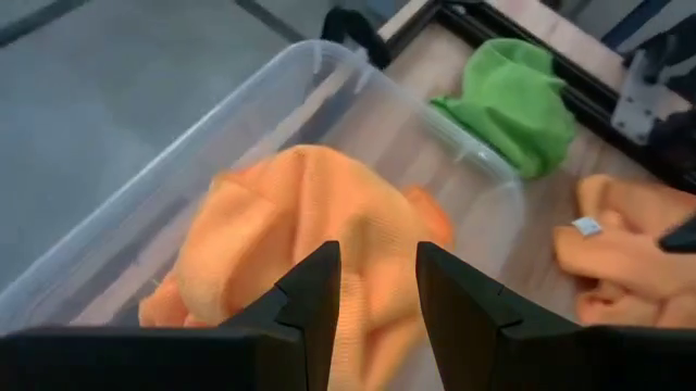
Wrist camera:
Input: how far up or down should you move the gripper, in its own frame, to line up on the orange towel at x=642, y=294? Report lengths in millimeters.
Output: 159mm down
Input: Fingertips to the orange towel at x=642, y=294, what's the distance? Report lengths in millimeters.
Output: 387mm
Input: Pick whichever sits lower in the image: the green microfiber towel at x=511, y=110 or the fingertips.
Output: the fingertips
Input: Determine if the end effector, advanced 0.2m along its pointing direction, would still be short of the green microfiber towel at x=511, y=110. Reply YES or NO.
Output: YES
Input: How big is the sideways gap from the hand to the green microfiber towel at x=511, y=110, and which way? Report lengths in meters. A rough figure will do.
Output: 0.17m to the right
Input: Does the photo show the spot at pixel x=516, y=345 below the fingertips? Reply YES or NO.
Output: YES
